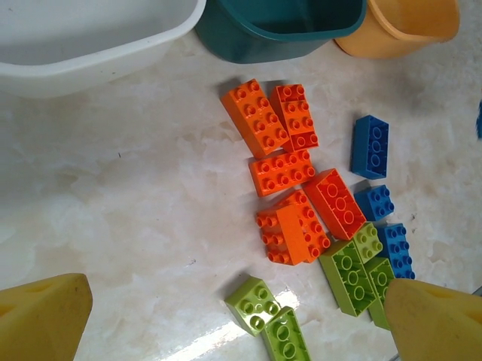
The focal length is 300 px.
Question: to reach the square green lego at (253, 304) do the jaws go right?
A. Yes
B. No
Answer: A

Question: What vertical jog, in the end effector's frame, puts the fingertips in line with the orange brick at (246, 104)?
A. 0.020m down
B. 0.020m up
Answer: B

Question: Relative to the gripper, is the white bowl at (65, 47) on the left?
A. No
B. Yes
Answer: B

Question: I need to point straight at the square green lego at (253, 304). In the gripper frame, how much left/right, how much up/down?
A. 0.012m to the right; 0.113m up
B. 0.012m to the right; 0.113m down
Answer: B

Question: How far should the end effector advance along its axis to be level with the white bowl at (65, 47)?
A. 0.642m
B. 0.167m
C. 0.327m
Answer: B

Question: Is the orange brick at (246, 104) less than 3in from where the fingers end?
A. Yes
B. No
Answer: B

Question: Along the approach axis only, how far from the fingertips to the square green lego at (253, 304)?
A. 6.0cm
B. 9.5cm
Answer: B

